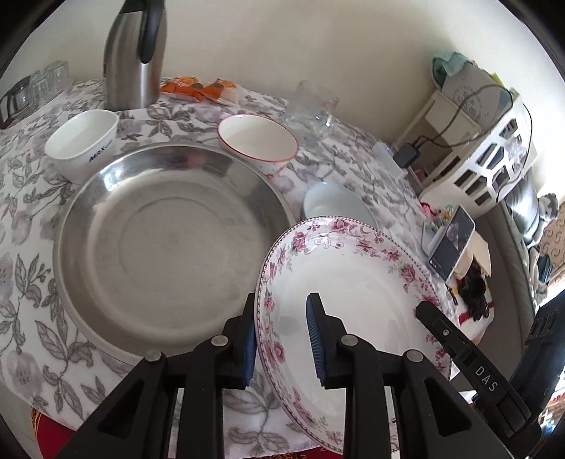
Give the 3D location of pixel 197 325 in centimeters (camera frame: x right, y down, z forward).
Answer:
(-7.0, 7.8, 15.9)

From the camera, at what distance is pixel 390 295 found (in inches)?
7.09

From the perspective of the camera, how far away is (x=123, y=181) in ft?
0.617

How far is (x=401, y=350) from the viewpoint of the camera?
0.479ft

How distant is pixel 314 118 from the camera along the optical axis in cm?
35.8

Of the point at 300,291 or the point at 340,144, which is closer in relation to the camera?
the point at 300,291

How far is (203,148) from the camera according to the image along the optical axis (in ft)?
0.761

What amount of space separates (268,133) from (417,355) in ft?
1.094

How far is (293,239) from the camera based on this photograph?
14.7 centimetres

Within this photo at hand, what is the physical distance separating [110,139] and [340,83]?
1.927ft

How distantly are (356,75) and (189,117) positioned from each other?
1.560 ft

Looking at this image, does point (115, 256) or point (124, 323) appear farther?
point (115, 256)

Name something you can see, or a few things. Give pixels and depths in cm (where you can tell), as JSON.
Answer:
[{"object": "white square bowl", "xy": [82, 141]}, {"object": "steel thermos jug", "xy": [134, 55]}, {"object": "red-rimmed bowl", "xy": [257, 141], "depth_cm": 33.2}, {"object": "large steel dish", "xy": [168, 240], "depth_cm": 19.1}]

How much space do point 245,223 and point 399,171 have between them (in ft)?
1.510

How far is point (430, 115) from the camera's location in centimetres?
51.3

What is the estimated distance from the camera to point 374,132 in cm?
66.0

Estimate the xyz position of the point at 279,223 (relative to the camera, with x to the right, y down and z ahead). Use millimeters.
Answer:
(-3, -7, 223)

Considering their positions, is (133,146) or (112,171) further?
(133,146)
